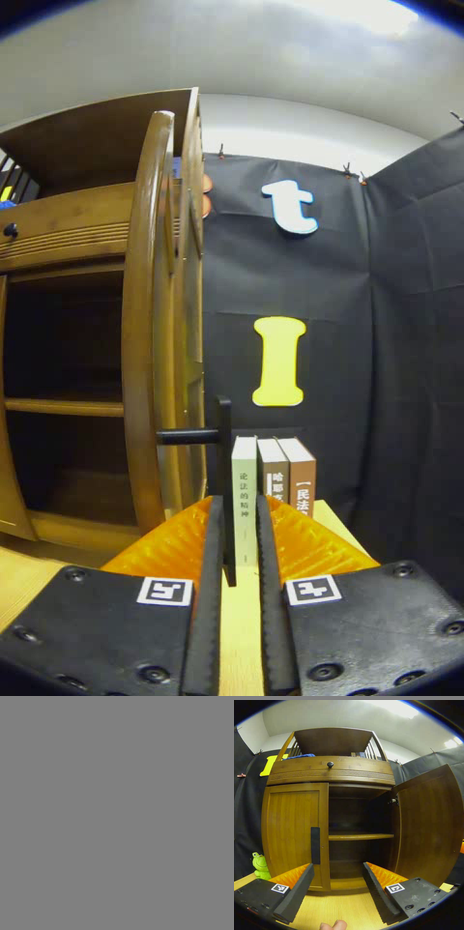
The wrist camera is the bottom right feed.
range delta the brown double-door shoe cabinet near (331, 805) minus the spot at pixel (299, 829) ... 15.9 inches
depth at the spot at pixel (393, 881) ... 3.2 inches
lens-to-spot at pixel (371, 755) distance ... 25.1 inches
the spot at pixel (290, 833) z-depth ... 13.3 inches
